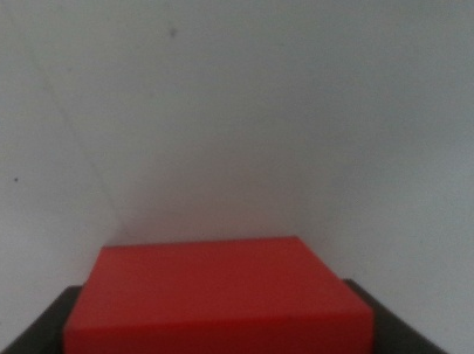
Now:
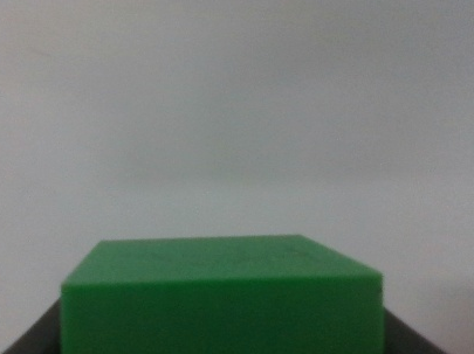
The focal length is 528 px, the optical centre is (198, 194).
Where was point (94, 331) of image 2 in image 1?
moved
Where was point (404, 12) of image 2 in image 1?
out of view
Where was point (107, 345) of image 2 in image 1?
moved
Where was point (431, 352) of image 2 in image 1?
on the gripper
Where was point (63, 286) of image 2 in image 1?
moved
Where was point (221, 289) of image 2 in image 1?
moved
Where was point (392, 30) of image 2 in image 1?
out of view
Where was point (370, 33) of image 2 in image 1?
out of view
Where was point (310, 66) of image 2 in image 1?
out of view
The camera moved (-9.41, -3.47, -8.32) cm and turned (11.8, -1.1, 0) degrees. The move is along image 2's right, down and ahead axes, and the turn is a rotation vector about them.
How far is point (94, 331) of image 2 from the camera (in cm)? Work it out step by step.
In image 1: it moved, so can't triangulate
Depth by eye ~ 8.7 cm
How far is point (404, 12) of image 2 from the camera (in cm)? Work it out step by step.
In image 1: out of view, so can't triangulate
Depth by eye ~ 21.3 cm
